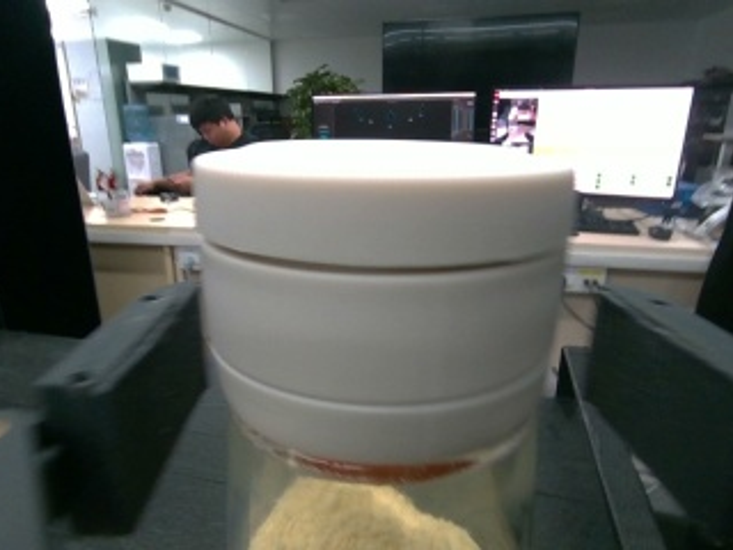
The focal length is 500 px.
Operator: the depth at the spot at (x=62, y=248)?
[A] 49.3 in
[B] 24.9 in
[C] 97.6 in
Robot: [A]
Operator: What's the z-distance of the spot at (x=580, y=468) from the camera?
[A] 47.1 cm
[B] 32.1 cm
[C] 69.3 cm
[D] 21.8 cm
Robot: [D]
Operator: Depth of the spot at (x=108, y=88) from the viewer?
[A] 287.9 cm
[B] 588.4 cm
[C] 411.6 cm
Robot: [C]
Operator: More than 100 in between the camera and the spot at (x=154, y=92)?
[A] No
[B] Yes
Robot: [B]
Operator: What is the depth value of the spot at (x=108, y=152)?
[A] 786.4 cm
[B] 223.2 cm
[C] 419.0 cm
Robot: [C]
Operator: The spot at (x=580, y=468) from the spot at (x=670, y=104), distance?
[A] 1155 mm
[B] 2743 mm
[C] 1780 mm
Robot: [C]
